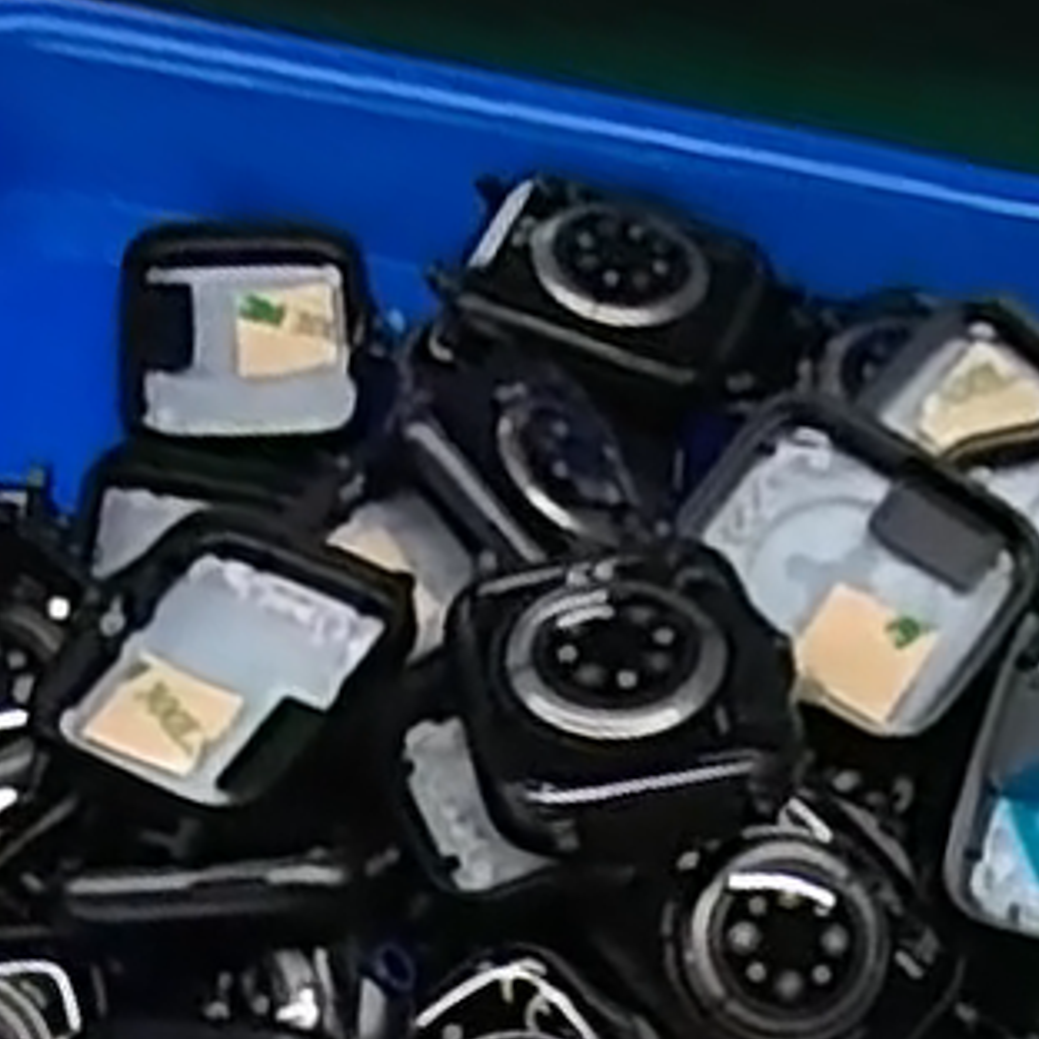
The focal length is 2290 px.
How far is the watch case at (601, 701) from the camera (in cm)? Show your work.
Edge pixels: (455, 705), (796, 705)
Actual size: about 3.9 cm
Apparent size = 796 - 455 = 341 px
Distance from the camera = focal length * actual size / apparent size = 2290 * 3.9 / 341 = 26.2 cm
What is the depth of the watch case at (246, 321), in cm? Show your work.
Edge pixels: (119, 324), (375, 324)
Actual size: about 3.8 cm
Apparent size = 375 - 119 = 256 px
Distance from the camera = focal length * actual size / apparent size = 2290 * 3.8 / 256 = 34.0 cm
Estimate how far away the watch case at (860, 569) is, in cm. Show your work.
Edge pixels: (708, 475), (987, 663)
Actual size: about 4.3 cm
Apparent size = sqrt((987 - 708)^2 + (663 - 475)^2) = 336 px
Distance from the camera = focal length * actual size / apparent size = 2290 * 4.3 / 336 = 29.3 cm
